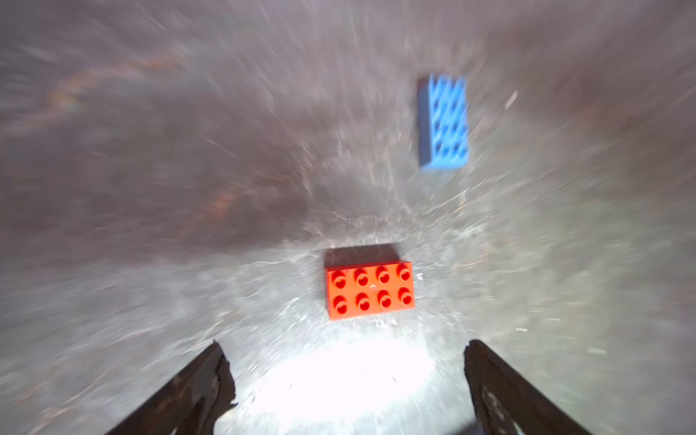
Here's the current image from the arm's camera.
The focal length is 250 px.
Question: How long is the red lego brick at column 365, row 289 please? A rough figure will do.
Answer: 6 cm.

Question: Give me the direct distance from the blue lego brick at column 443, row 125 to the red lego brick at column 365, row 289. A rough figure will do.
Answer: 13 cm.

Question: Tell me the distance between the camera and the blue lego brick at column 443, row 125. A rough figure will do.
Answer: 19 cm.

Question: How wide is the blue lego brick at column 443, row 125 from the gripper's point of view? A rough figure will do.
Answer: 4 cm.

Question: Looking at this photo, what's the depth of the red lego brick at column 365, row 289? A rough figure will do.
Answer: 18 cm.

